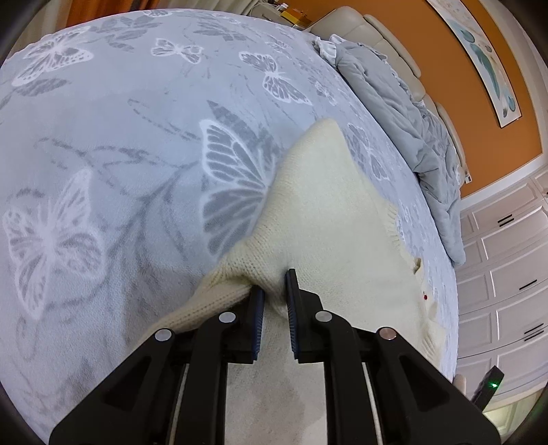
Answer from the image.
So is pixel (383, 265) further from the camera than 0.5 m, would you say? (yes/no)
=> no
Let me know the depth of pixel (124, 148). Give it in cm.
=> It's roughly 10 cm from the lens.
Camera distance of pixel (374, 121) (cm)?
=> It's about 65 cm away.
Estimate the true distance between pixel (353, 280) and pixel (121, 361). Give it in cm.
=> Looks like 19 cm.
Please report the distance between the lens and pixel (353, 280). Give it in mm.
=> Looks like 189 mm.
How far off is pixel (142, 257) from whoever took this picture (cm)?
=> 9 cm from the camera.
